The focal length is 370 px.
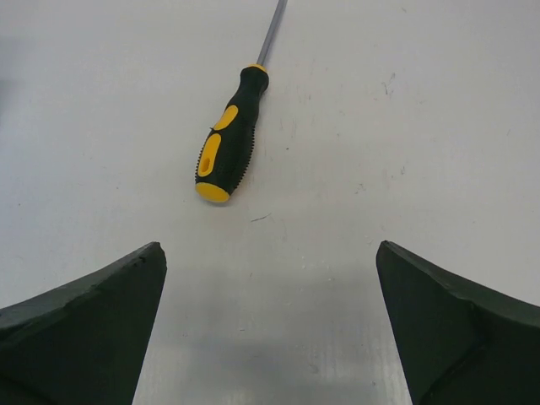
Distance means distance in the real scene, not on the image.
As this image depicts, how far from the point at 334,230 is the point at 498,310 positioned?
0.471 ft

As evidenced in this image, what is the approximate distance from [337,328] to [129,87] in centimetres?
22.4

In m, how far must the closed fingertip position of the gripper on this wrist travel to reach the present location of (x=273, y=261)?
0.068

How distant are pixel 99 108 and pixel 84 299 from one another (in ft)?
0.718

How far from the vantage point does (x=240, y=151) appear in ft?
0.721

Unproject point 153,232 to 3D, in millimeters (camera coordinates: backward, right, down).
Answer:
(-227, -72, 19)

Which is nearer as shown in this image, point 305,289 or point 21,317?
point 21,317

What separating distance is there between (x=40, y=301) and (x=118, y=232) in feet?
0.487

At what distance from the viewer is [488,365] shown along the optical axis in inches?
2.90

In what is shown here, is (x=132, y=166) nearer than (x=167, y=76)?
Yes

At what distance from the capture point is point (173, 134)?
0.255m

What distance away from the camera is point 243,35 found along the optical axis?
289 mm

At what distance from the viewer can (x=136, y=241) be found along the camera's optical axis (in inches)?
8.88

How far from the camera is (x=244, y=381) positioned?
0.191 metres

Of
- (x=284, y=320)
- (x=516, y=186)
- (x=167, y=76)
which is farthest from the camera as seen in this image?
(x=167, y=76)

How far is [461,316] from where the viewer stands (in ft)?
0.276

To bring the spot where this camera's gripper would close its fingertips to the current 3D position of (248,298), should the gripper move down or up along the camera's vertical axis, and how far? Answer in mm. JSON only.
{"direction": "down", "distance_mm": 36}

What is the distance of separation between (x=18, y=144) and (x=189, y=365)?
19.8cm

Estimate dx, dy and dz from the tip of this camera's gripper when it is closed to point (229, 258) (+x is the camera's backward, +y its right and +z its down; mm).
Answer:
(-69, -25, 14)

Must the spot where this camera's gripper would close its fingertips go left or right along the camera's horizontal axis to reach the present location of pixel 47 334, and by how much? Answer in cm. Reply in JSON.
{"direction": "left", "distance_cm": 4.5}

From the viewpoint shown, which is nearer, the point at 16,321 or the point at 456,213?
the point at 16,321

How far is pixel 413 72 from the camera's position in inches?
10.42

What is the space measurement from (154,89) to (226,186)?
4.45 inches

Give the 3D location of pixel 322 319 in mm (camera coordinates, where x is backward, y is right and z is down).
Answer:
(-201, 29, 65)

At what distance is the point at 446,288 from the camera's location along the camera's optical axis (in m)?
0.093

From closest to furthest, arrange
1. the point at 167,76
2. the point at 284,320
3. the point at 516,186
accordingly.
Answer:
the point at 284,320, the point at 516,186, the point at 167,76

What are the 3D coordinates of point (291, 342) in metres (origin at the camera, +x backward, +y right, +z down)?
(-0.197, 0.012, 0.076)
